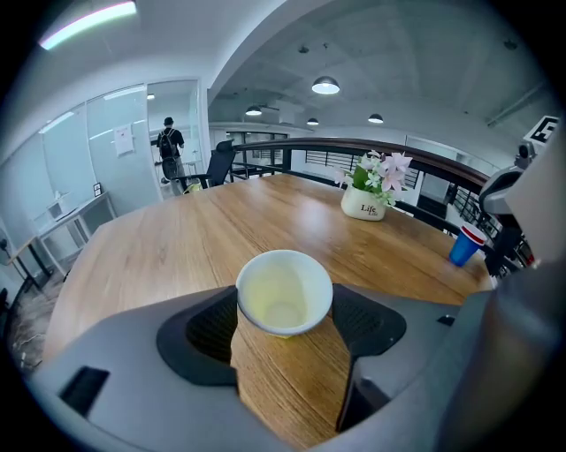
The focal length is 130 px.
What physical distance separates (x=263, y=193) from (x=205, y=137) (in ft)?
8.258

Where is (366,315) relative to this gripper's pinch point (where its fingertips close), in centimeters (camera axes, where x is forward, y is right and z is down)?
(-5.5, 3.5, -0.5)

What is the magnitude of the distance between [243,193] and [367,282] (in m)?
0.466

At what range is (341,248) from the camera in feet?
0.786

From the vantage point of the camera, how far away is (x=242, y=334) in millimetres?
118

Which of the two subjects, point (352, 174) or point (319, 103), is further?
point (319, 103)

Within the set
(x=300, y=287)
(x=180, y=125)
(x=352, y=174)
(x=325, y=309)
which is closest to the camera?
(x=325, y=309)

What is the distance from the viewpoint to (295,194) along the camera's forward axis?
48.1 cm

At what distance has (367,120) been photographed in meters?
3.658

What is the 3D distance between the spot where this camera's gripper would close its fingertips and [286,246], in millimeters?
135

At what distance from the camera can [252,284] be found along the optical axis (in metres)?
0.098

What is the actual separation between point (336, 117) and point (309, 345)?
6443 mm

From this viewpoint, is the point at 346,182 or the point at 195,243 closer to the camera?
the point at 195,243

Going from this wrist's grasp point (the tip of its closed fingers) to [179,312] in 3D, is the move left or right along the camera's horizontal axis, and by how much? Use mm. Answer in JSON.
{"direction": "left", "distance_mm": 55}

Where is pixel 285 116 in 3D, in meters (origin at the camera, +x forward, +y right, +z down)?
(4.335, 0.078, -4.152)

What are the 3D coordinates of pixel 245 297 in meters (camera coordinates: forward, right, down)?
(0.086, -0.027, 0.053)

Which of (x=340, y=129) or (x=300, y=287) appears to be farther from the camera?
(x=340, y=129)

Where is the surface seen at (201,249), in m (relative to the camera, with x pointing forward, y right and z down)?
(0.229, -0.156, 0.050)

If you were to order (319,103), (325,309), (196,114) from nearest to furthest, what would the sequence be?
(325,309), (196,114), (319,103)

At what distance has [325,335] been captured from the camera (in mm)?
119

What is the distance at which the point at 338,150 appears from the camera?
598mm

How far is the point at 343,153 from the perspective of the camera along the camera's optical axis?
586 millimetres

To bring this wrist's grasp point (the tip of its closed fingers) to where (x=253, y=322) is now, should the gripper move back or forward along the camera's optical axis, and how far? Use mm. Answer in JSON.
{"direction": "back", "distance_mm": 39}

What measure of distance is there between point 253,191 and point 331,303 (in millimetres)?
491

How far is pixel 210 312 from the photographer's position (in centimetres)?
5.6

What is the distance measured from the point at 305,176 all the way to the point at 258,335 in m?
0.872

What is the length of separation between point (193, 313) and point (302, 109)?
21.019 ft
